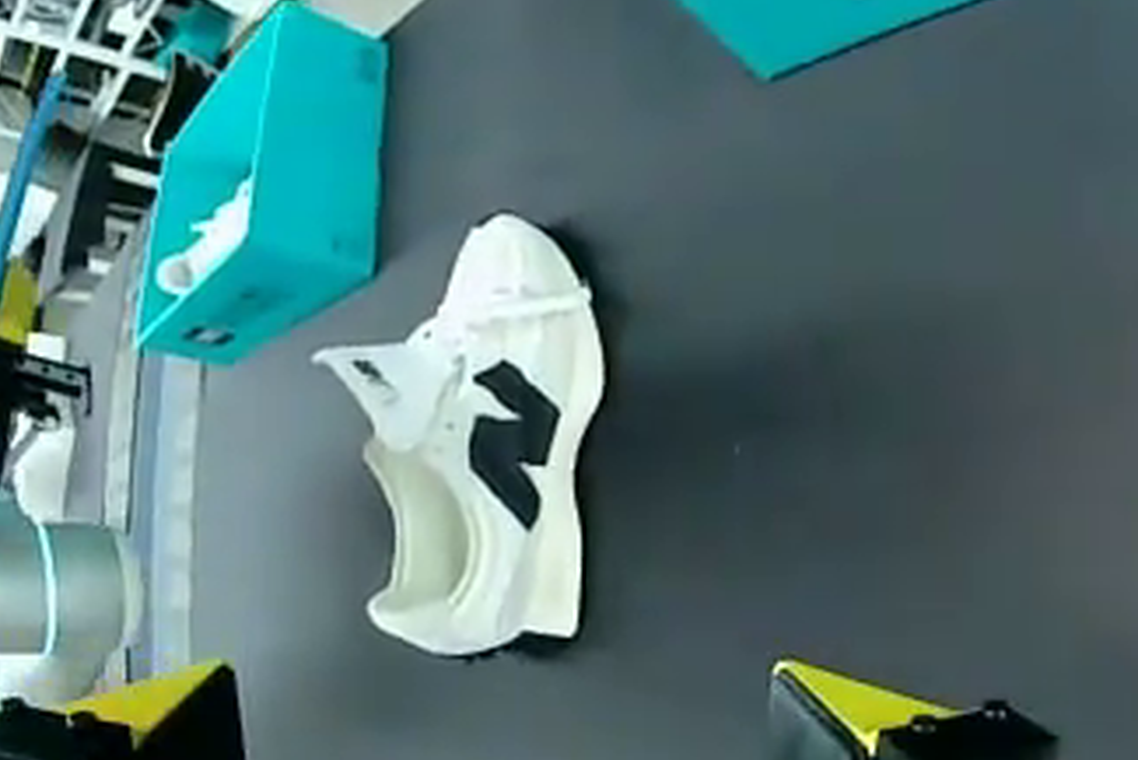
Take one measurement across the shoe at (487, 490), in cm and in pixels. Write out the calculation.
Real size ≈ 21.8 cm
Opposite edges: (446, 292), (518, 639)
Size in pixels = √((518 − 446)² + (639 − 292)²) = 354 px
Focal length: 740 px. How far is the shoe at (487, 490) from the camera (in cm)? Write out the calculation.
Distance = focal length × real size ÷ size in pixels = 740 × 21.8 ÷ 354 = 45.6 cm
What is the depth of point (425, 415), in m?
0.415
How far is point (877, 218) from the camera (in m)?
0.340
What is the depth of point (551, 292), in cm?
46.2
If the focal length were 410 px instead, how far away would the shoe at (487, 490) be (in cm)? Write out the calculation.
Distance = focal length × real size ÷ size in pixels = 410 × 21.8 ÷ 354 = 25.2 cm
